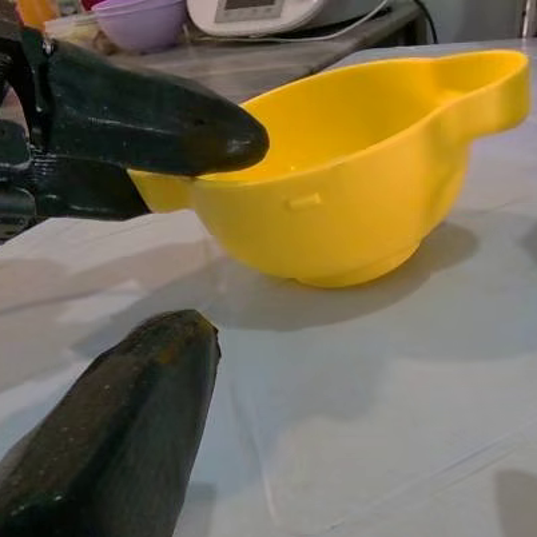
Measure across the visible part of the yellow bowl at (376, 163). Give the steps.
True span ≈ 10.9 cm
Edges: (208, 227), (528, 107)
Span in pixels = √((528 − 208)² + (227 − 107)²) = 342 px
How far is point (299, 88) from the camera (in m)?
0.23
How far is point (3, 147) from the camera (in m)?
0.14
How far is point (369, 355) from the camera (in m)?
0.18
